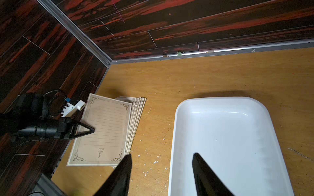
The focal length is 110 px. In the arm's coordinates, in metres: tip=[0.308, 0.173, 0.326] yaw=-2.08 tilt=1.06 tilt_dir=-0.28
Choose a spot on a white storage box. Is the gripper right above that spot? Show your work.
White storage box: at (177, 122)
Going straight down, the gripper lands at: (197, 167)
Offset right in the picture: about -0.039 m
Offset up in the picture: about 0.120 m
Picture right, in the arm's axes = (cos(yaw), sin(yaw)) = (cos(-2.08), sin(-2.08)) = (-0.487, -0.873)
Picture up, in the arm's axes = (-sin(yaw), cos(yaw)) = (0.873, -0.487)
Move = offset right * picture right + offset up * picture up = -0.039 * (-0.487, -0.873) + 0.120 * (0.873, -0.487) = (0.124, -0.024) m
Target = tip + move = (0.308, 0.173) + (0.124, -0.024) = (0.432, 0.149) m
Distance to move = sqrt(0.124^2 + (-0.024)^2) = 0.126 m
Lined up (within 0.02 m)? 0.126 >= 0.02, so no
